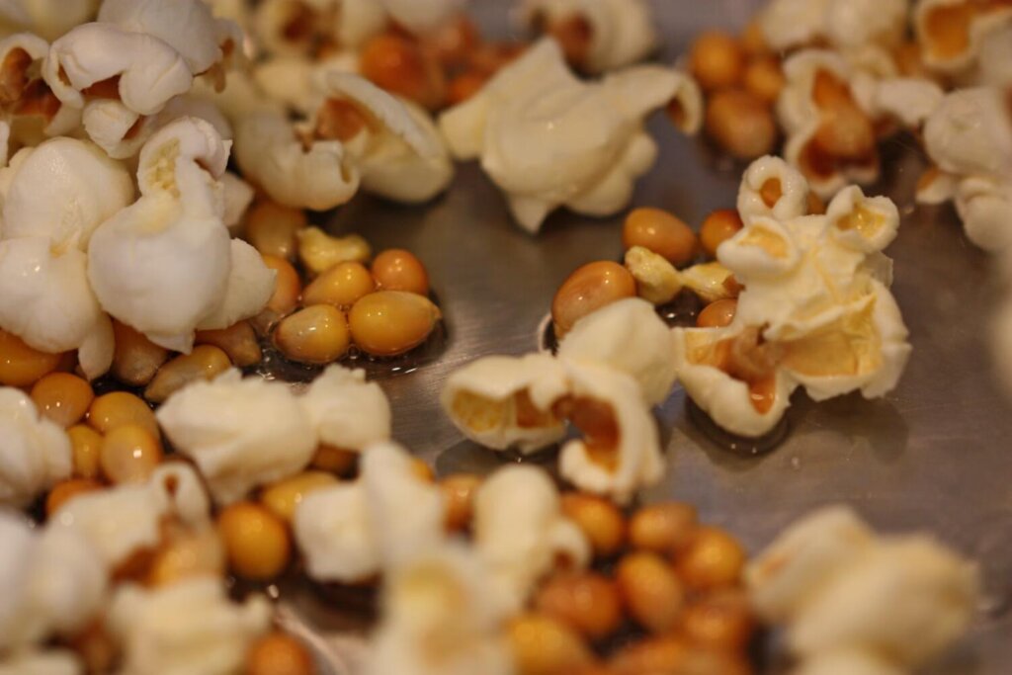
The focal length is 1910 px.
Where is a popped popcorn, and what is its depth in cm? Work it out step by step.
Position in the image: (800, 309)
Opposite edges: (726, 429), (867, 199)
Size in the image = √((867 - 726)² + (429 - 199)²) = 270 px
Physical size ≈ 2.5 cm
Distance from the camera = focal length × physical size / size in the image = 1910 × 2.5 / 270 = 17.7 cm
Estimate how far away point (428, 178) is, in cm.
20.5
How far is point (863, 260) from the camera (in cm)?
17.9
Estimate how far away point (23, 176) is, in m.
0.180
